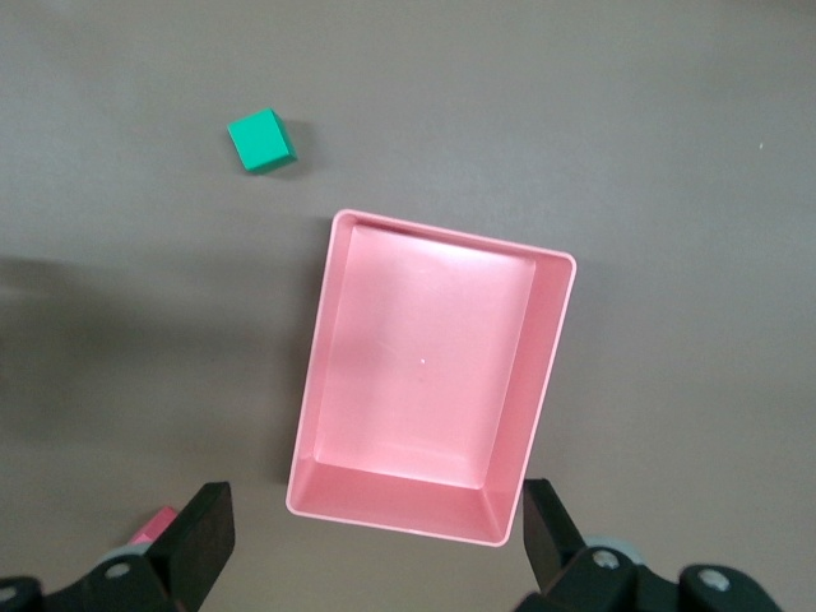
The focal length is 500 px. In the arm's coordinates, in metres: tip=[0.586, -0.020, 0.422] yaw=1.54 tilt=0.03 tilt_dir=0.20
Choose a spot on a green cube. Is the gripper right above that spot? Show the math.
Green cube: at (264, 147)
Spot straight below the gripper: (396, 305)
Gap right in the picture ≈ -0.134 m
Gap up in the picture ≈ 0.175 m
Picture right, in the arm's axes = (cos(yaw), sin(yaw)) = (cos(1.54), sin(1.54)) = (0.031, 1.000)
Picture up, in the arm's axes = (-sin(yaw), cos(yaw)) = (-1.000, 0.031)
Move = gap right × picture right + gap up × picture up = -0.134 × (0.031, 1.000) + 0.175 × (-1.000, 0.031) = (-0.179, -0.129) m
Goal = tip + move = (0.586, -0.020) + (-0.179, -0.129) = (0.407, -0.149) m
Distance to move = √((-0.179)² + (-0.129)²) = 0.221 m
Lined up (within 0.02 m)? 0.221 ≥ 0.02, so no
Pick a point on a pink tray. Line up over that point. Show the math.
Pink tray: at (440, 321)
Spot straight below the gripper: (396, 305)
Gap right in the picture ≈ 0.053 m
Gap up in the picture ≈ -0.021 m
Picture right, in the arm's axes = (cos(yaw), sin(yaw)) = (cos(1.54), sin(1.54)) = (0.031, 1.000)
Picture up, in the arm's axes = (-sin(yaw), cos(yaw)) = (-1.000, 0.031)
Move = gap right × picture right + gap up × picture up = 0.053 × (0.031, 1.000) + (-0.021) × (-1.000, 0.031) = (0.023, 0.052) m
Goal = tip + move = (0.586, -0.020) + (0.023, 0.052) = (0.609, 0.032) m
Distance to move = √(0.023² + 0.052²) = 0.057 m
Lined up before moving (within 0.02 m)? 0.057 ≥ 0.02, so no
